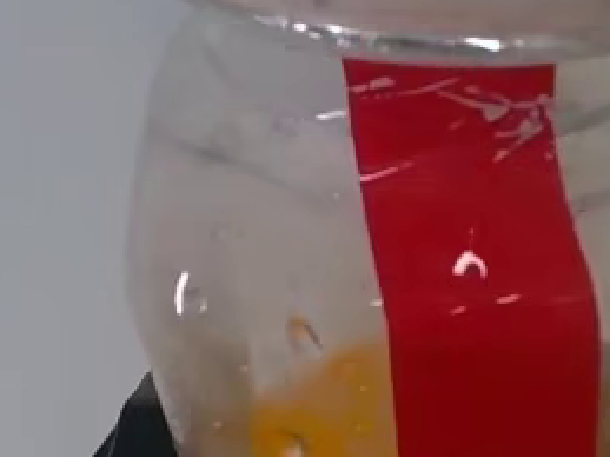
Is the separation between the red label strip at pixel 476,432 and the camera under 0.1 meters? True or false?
true
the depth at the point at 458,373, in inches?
Around 2.5 inches.
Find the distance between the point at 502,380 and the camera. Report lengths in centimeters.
Looks like 6.4 centimeters.
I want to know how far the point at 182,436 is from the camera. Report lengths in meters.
0.070 meters.
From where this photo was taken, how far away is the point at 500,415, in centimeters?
Looks like 6.3 centimeters.
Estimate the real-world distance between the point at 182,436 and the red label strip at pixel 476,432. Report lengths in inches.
Approximately 0.9 inches.
